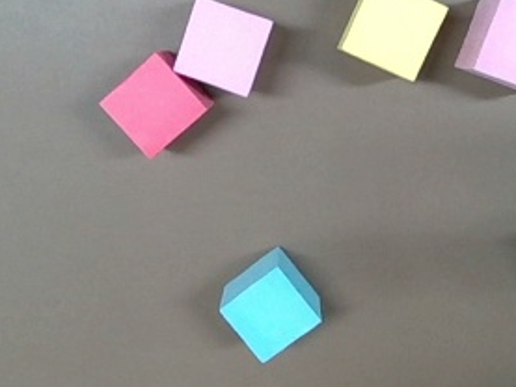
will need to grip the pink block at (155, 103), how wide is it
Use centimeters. 6.2cm
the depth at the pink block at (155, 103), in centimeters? 55.7cm
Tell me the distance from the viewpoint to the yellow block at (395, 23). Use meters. 0.538m
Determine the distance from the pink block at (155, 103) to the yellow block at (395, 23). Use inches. 7.5in
